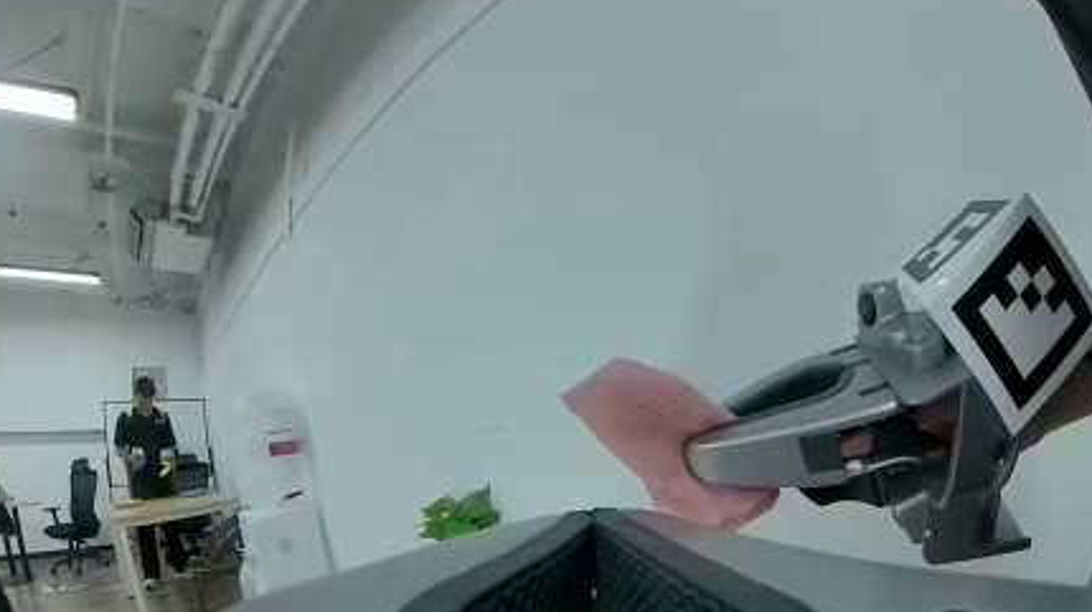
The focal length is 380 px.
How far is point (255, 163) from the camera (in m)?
2.161
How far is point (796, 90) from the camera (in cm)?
50.2
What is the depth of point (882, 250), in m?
0.442
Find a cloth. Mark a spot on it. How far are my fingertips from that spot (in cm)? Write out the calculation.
Where the fingertips would meet: pixel (610, 503), depth ≈ 11.0 cm
Cloth: pixel (636, 410), depth ≈ 19.3 cm
Ahead = object depth - fingertip depth = 19.3 - 11.0 = 8.3 cm
Right of the fingertips ≈ 1.9 cm
Down from the fingertips ≈ -1.1 cm
Straight-line distance = √(ahead² + right² + down²) = √(8.3² + 1.9² + (-1.1)²) = 8.6 cm
